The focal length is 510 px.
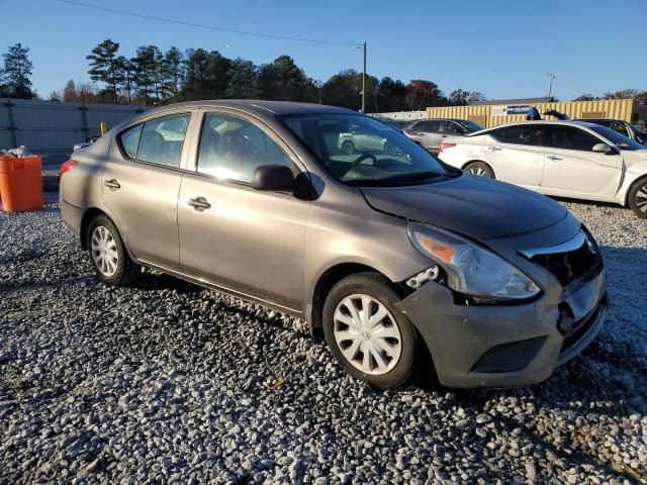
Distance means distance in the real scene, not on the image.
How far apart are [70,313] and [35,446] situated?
1.84 meters

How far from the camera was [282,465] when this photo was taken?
242 cm

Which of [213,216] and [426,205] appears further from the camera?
[213,216]

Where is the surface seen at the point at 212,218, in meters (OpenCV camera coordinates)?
(-0.80, -0.17, 3.66)

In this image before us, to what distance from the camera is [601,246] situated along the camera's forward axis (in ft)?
20.2

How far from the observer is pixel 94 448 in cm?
253

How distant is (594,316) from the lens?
10.2 ft

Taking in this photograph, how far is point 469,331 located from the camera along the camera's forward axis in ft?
8.61

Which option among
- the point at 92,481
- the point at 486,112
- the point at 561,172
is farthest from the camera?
the point at 486,112

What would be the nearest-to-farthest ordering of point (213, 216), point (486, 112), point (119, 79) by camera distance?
point (213, 216)
point (486, 112)
point (119, 79)

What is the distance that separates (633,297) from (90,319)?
457 cm

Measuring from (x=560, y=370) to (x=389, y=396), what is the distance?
45.2 inches

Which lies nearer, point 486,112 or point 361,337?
point 361,337

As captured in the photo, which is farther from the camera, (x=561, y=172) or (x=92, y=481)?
(x=561, y=172)

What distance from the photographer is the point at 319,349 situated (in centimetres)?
356

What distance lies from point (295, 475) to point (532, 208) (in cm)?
214

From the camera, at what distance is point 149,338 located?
148 inches

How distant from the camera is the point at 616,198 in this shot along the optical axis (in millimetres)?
8133

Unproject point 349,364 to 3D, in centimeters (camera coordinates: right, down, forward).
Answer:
(16, 75, 311)

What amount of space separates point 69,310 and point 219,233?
1.67 m

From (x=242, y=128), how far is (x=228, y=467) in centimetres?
234

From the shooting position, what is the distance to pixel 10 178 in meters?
8.60

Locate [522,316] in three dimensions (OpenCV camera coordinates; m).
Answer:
(1.02, 0.38, 2.60)
